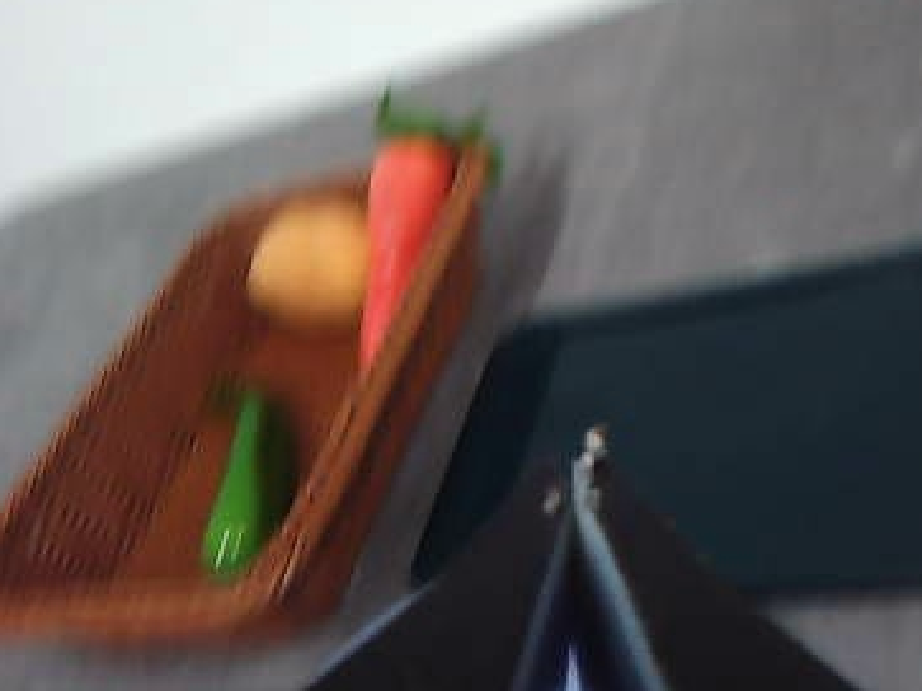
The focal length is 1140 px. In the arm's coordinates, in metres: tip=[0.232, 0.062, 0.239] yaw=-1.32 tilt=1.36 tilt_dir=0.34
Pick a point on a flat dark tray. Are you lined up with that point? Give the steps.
Flat dark tray: at (836, 410)
Going straight down, the gripper lands: below the image
Offset right in the image ≈ 0.017 m
Offset up in the image ≈ 0.233 m
Image right, in the arm's axes = (cos(yaw), sin(yaw)) = (cos(-1.32), sin(-1.32)) = (0.248, -0.969)
Image up, in the arm's axes = (-sin(yaw), cos(yaw)) = (0.969, 0.248)
Move = offset right × image right + offset up × image up = 0.017 × (0.248, -0.969) + 0.233 × (0.969, 0.248) = (0.230, 0.041) m
New position = tip + move = (0.232, 0.062) + (0.230, 0.041) = (0.462, 0.103) m
Distance to move = √(0.230² + 0.041²) = 0.234 m
Lined up (within 0.02 m)? 0.234 ≥ 0.02, so no
